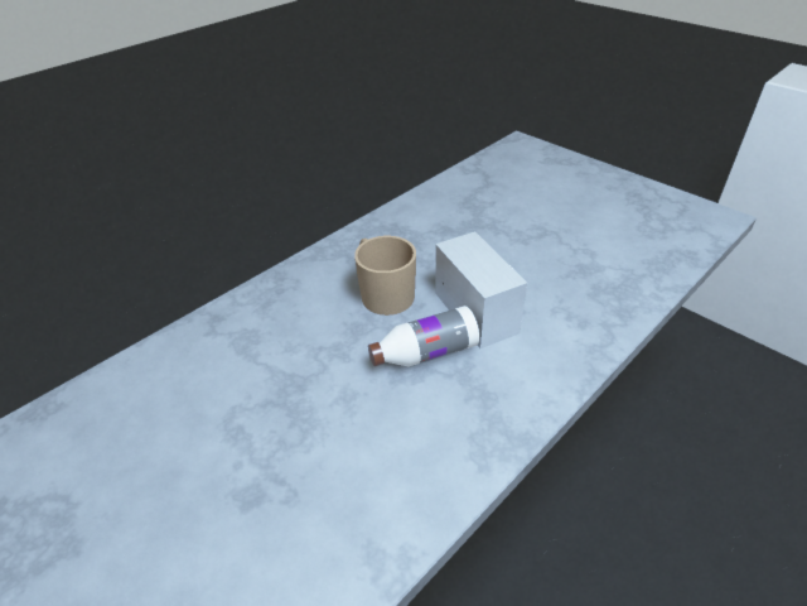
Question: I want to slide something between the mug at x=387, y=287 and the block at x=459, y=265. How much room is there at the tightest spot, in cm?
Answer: about 2.9 centimetres

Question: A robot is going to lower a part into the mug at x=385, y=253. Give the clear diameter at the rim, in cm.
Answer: about 8.0 centimetres

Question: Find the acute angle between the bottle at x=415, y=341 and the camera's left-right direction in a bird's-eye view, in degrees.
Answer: about 21 deg

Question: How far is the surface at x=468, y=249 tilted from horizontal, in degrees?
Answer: about 0 deg

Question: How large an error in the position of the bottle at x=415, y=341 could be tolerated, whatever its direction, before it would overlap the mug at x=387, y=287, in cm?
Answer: about 6.0 centimetres

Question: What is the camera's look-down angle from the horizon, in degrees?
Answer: about 42 deg

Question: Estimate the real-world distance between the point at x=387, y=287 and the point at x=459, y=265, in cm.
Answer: about 10.6 centimetres

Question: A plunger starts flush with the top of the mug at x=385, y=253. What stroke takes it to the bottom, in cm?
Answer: about 7.9 centimetres

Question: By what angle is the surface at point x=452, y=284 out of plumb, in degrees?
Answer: about 0 deg

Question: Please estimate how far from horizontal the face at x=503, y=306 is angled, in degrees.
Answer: about 90 deg

